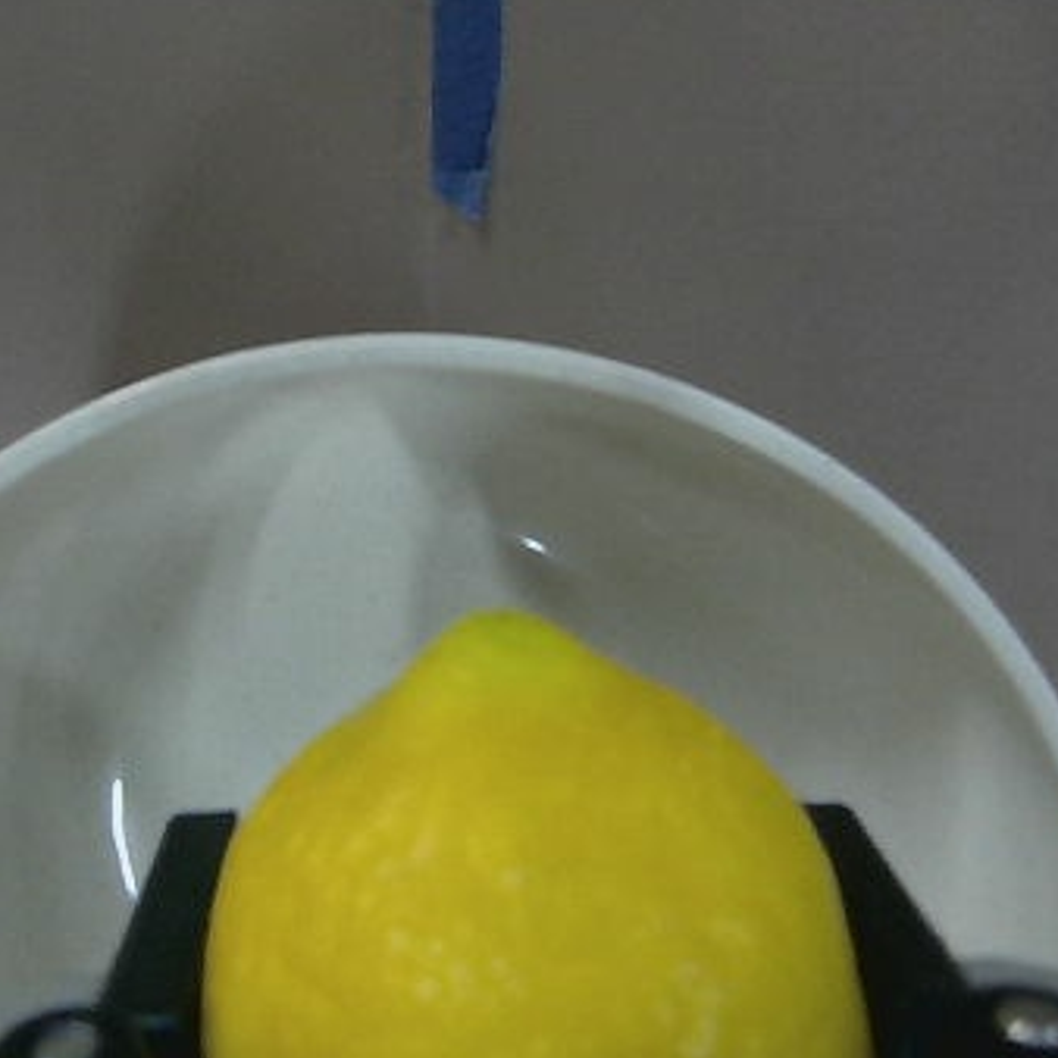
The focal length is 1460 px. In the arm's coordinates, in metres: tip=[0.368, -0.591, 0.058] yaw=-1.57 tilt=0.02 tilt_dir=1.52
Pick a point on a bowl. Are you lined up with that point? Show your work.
Bowl: at (101, 636)
Going straight down, the gripper lands at: (482, 686)
Gap right in the picture ≈ -0.055 m
Gap up in the picture ≈ 0.013 m
Picture right, in the arm's axes = (cos(yaw), sin(yaw)) = (cos(-1.57), sin(-1.57)) = (0.001, -1.000)
Picture up, in the arm's axes = (-sin(yaw), cos(yaw)) = (1.000, 0.001)
Move = gap right × picture right + gap up × picture up = -0.055 × (0.001, -1.000) + 0.013 × (1.000, 0.001) = (0.013, 0.055) m
New position = tip + move = (0.368, -0.591) + (0.013, 0.055) = (0.381, -0.536) m
Length of the move = √(0.013² + 0.055²) = 0.057 m
Lined up (within 0.02 m)? 0.057 ≥ 0.02, so no
